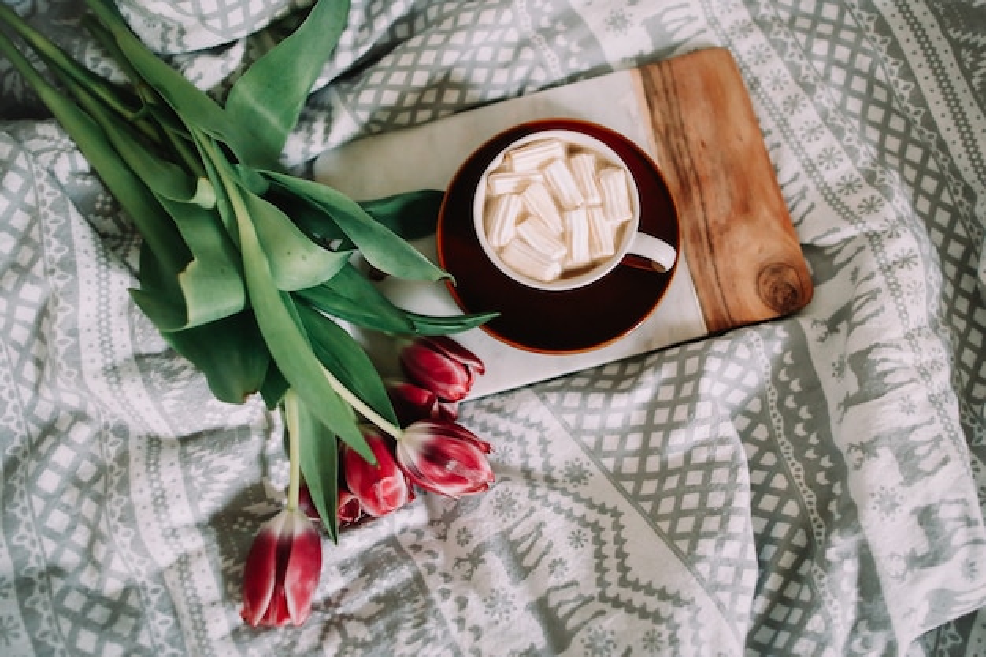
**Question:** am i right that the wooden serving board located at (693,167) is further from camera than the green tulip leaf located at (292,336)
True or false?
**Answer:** True.

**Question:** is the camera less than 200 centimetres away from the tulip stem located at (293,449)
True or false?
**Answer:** True.

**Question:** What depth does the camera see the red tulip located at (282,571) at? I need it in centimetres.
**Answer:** About 78.4 centimetres.

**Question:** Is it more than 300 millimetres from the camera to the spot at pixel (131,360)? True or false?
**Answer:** True.

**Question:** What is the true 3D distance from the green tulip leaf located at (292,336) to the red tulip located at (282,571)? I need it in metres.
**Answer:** About 0.158 metres.

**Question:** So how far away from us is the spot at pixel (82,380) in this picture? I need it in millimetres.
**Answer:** About 821 millimetres.

